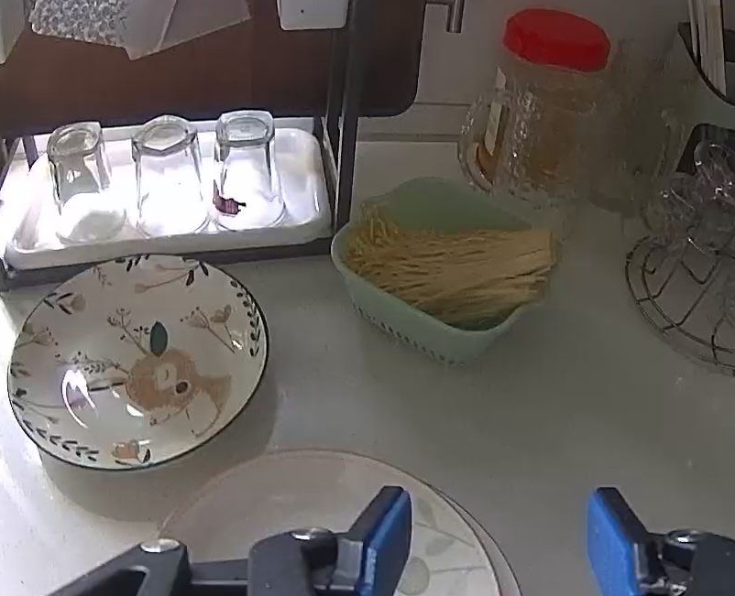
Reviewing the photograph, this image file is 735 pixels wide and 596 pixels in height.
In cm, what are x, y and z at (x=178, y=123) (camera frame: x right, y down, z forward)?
(-15.6, -14.0, 52.8)

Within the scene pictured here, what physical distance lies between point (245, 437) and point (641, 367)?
301 mm

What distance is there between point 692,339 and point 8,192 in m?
0.640

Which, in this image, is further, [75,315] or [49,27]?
[75,315]

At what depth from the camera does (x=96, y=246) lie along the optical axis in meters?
0.521

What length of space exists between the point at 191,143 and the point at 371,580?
47.7 cm

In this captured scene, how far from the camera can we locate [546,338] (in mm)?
515

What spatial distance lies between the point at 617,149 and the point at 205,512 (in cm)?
47.3

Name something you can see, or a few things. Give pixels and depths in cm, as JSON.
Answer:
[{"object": "leaf-patterned plate", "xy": [447, 585], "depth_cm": 35.6}]

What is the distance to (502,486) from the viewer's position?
423mm

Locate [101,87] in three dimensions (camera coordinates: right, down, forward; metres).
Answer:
(-0.218, -0.168, 0.505)

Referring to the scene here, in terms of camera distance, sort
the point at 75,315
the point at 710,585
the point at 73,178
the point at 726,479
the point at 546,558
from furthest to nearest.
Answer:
the point at 73,178 > the point at 75,315 > the point at 726,479 > the point at 546,558 > the point at 710,585

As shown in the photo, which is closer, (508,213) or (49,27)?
(49,27)

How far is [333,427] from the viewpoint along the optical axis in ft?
1.470

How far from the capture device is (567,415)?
0.466 meters

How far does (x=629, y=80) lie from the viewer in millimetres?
564

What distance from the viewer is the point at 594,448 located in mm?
447

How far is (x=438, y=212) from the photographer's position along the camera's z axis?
535mm
